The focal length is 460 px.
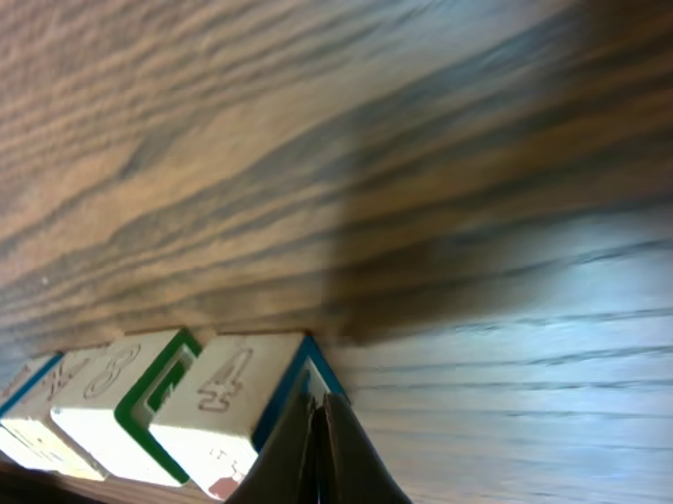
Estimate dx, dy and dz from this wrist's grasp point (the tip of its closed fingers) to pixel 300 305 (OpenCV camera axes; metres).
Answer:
(-0.004, -0.022, 0.008)

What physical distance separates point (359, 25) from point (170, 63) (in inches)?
1.36

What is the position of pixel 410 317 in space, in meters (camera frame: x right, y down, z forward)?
(0.015, 0.013, 0.093)

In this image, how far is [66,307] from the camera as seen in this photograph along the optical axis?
14.3 cm

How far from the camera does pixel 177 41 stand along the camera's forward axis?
73mm

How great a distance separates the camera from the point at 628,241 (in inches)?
2.69

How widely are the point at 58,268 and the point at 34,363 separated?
0.065m

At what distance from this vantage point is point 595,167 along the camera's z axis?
0.064m

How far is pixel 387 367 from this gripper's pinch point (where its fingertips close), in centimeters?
2.1

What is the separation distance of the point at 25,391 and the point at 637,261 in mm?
181

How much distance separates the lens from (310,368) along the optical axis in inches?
4.12

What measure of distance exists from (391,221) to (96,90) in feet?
0.203

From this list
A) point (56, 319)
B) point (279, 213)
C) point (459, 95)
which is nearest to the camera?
point (459, 95)

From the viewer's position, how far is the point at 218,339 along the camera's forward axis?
0.120 meters

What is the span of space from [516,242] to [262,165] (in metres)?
0.046

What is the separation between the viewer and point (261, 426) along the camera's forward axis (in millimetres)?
88

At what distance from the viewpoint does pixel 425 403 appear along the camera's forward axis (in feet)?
0.355

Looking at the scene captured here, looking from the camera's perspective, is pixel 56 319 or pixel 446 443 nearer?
pixel 446 443

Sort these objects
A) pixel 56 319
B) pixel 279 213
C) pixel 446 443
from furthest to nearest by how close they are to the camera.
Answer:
pixel 56 319, pixel 446 443, pixel 279 213

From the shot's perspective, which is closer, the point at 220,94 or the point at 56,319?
the point at 220,94

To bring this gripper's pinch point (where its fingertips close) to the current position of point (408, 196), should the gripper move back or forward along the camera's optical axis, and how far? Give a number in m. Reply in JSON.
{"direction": "back", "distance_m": 0.018}

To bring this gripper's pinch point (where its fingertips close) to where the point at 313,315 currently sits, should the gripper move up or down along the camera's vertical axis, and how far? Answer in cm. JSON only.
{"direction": "up", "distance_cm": 2.0}

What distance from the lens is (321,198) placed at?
83 mm

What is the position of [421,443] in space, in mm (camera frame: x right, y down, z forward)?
(22, 50, 119)

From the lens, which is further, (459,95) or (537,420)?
(537,420)

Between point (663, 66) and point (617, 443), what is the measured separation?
0.245 feet

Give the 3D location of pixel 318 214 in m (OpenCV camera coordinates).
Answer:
(-0.003, -0.007, 0.085)
